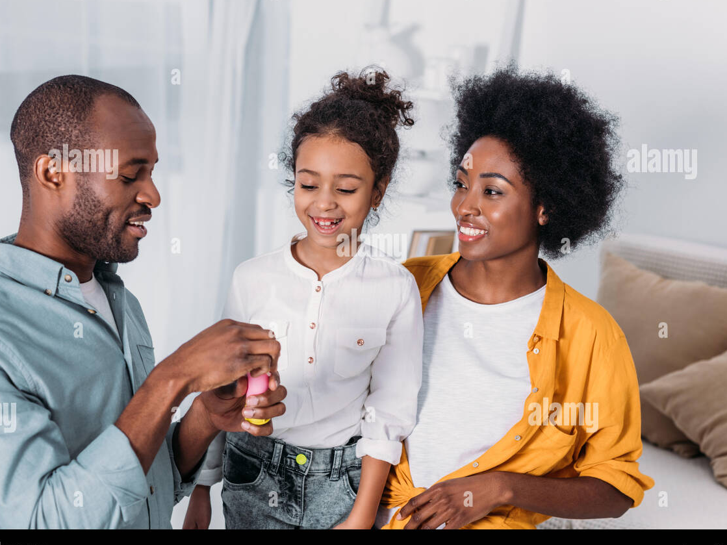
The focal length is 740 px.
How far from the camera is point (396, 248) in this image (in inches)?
127

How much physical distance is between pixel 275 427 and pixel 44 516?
1.84 ft

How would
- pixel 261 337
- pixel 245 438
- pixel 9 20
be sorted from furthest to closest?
pixel 9 20
pixel 245 438
pixel 261 337

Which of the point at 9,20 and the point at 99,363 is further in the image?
the point at 9,20

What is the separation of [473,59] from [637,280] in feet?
4.41

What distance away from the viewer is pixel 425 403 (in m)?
1.57

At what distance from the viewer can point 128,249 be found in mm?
1213

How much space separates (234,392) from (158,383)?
216 millimetres

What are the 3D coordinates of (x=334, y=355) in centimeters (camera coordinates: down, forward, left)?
(17, 148, 6)

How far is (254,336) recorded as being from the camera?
1.07m

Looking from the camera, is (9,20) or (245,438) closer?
(245,438)

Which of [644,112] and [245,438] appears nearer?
[245,438]

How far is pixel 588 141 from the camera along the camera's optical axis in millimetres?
1682

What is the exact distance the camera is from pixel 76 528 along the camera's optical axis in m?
0.99

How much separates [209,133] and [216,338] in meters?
2.02

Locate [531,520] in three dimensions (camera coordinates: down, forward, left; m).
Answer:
(0.54, 1.59, -0.36)

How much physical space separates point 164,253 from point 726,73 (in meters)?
2.20

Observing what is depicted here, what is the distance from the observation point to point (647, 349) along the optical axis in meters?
2.47

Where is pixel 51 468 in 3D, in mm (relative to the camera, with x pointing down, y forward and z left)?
(260, 989, 416)

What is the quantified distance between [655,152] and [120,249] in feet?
7.51

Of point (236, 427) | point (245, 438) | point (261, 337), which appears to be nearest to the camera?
point (261, 337)

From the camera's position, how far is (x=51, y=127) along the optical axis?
1.14 m

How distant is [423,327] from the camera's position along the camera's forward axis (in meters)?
1.63
